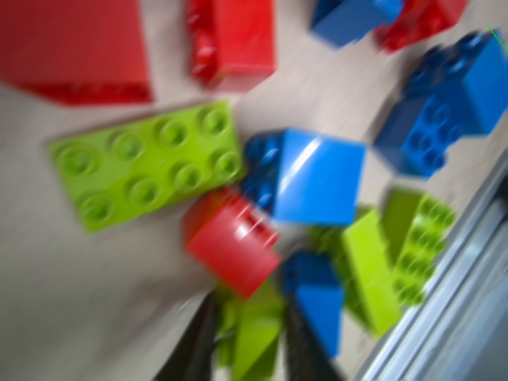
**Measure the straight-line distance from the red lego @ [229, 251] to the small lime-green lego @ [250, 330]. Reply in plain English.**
Estimated: 2.9cm.

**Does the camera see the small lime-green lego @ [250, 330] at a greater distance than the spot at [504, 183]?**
no

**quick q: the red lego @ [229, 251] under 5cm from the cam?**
no

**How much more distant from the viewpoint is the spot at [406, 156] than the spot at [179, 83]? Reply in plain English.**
My estimate is 2.7cm.

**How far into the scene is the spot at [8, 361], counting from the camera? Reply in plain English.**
Looks like 8.3cm.

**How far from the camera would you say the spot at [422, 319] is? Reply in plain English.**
That's 17.6cm.

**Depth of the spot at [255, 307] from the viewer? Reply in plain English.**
It's about 7.7cm away.

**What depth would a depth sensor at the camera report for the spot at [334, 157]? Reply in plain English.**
That's 8.2cm.

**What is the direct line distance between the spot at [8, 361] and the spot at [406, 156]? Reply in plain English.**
I get 19.4cm.

